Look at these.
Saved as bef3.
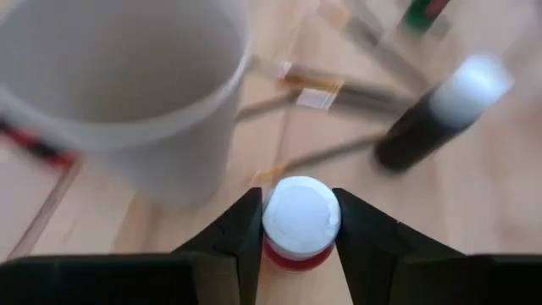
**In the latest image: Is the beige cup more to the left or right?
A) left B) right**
A

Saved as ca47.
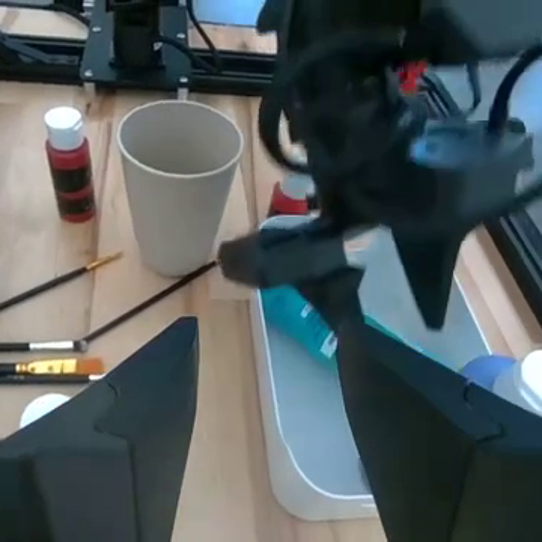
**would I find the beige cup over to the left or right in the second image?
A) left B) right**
A

